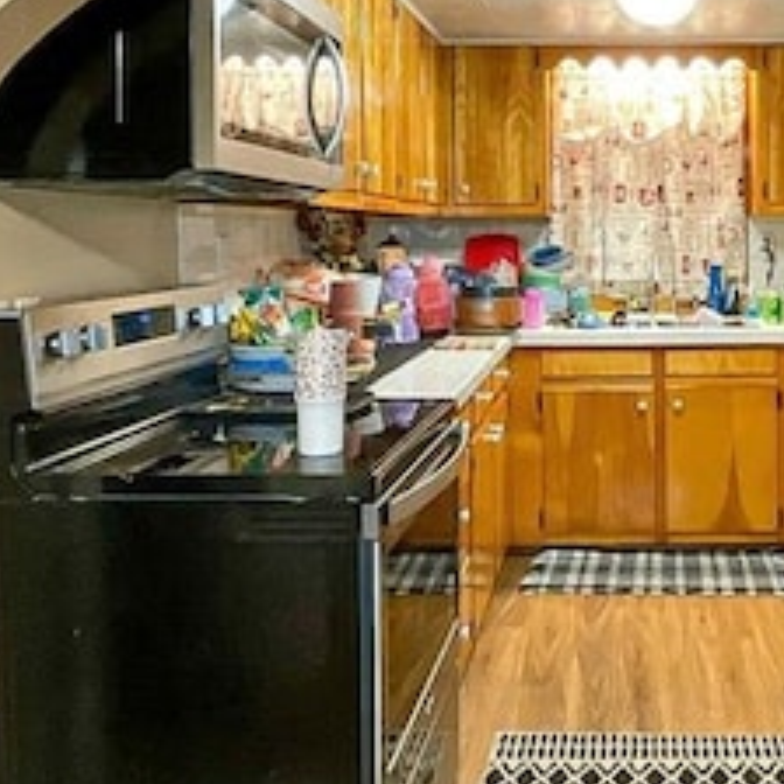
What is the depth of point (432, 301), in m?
6.07
